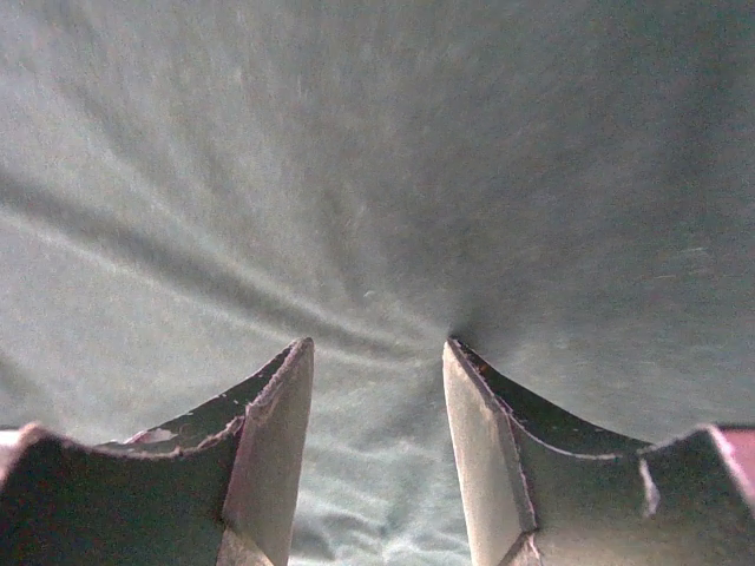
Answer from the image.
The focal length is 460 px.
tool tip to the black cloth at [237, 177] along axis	4.1cm
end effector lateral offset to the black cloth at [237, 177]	left by 4.4cm
